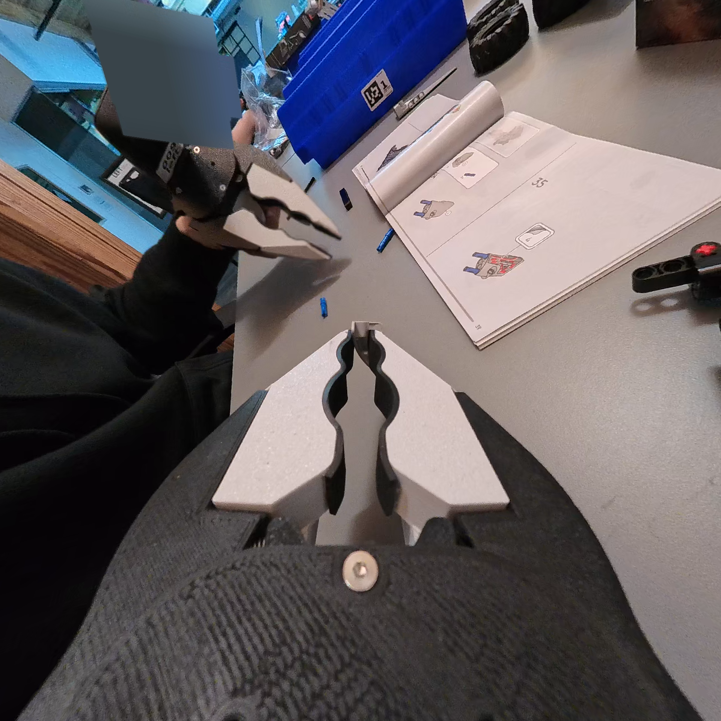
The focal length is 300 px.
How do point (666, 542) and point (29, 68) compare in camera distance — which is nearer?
point (666, 542)

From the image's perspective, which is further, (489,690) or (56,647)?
(56,647)

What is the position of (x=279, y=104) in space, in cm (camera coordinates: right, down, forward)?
(-23.0, -73.2, 86.4)

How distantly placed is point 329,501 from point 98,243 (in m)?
1.017

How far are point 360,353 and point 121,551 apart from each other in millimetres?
109

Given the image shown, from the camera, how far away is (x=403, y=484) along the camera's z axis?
0.068 m

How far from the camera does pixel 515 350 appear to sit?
0.153 meters

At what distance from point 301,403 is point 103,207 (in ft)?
18.491

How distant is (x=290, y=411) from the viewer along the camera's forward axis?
3.43 inches

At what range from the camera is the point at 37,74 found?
11.448ft

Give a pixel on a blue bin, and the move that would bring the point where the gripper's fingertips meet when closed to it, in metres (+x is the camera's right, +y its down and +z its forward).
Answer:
(370, 78), offset (0.015, -0.386, 0.276)

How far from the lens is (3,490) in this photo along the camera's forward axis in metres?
0.182

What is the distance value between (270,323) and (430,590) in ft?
1.069

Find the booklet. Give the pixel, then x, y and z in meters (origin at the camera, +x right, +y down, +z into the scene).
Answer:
(566, 218), at (0.118, -0.081, 0.173)

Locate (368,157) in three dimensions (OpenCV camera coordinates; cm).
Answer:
(1.1, -27.9, 41.6)

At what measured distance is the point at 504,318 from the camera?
164 mm

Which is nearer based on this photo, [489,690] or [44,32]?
[489,690]

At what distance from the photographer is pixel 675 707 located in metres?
0.040

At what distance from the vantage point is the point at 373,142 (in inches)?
17.07
